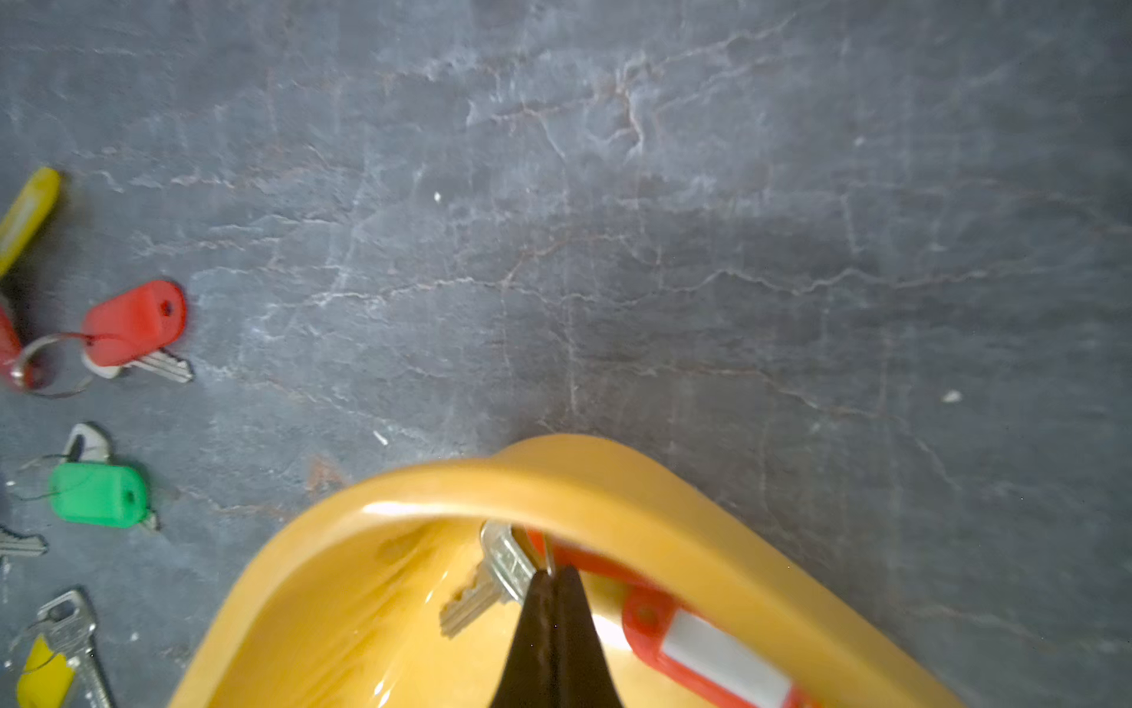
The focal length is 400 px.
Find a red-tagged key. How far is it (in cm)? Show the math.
Location: (135, 323)
Opposite edges: (121, 295), (148, 354)
Size in pixels = √((148 − 121)² + (354 − 295)²) = 65 px
True size ≈ 2.3 cm
Depth = focal length × true size / size in pixels = 400 × 2.3 / 65 = 14.2 cm
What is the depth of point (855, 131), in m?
0.091
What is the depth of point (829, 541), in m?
0.097
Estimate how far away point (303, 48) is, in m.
0.126
